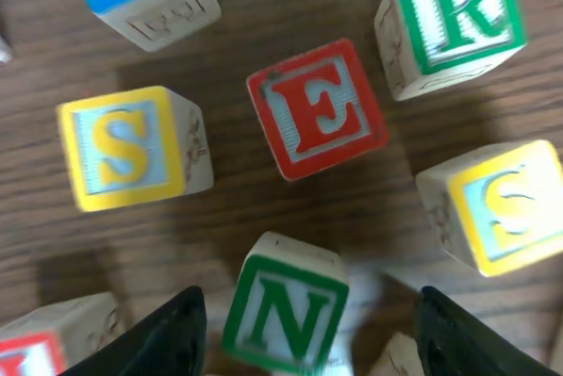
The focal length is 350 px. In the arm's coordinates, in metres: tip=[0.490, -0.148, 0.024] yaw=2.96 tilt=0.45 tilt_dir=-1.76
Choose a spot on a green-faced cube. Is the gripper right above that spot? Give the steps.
Green-faced cube: at (294, 283)
Going straight down, the gripper lands at: (303, 307)
Gap right in the picture ≈ -0.002 m
Gap up in the picture ≈ 0.007 m
Picture right, in the arm's axes = (cos(yaw), sin(yaw)) = (cos(2.96), sin(2.96)) = (-0.984, 0.181)
Picture up, in the arm's axes = (-sin(yaw), cos(yaw)) = (-0.181, -0.984)
Move = gap right × picture right + gap up × picture up = -0.002 × (-0.984, 0.181) + 0.007 × (-0.181, -0.984) = (0.001, -0.007) m
Goal = tip + move = (0.490, -0.148) + (0.001, -0.007) = (0.491, -0.155) m
Length of the move = √(0.001² + (-0.007)²) = 0.007 m
Lined up (within 0.02 m)? 0.007 < 0.02, so yes
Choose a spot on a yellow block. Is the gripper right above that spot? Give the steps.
Yellow block: at (118, 127)
Going straight down, the gripper lands at: (303, 307)
Gap right in the picture ≈ -0.049 m
Gap up in the picture ≈ 0.048 m
Picture right, in the arm's axes = (cos(yaw), sin(yaw)) = (cos(2.96), sin(2.96)) = (-0.984, 0.181)
Picture up, in the arm's axes = (-sin(yaw), cos(yaw)) = (-0.181, -0.984)
Move = gap right × picture right + gap up × picture up = -0.049 × (-0.984, 0.181) + 0.048 × (-0.181, -0.984) = (0.040, -0.056) m
Goal = tip + move = (0.490, -0.148) + (0.040, -0.056) = (0.530, -0.204) m
Length of the move = √(0.040² + (-0.056)²) = 0.069 m
Lined up (within 0.02 m)? 0.069 ≥ 0.02, so no
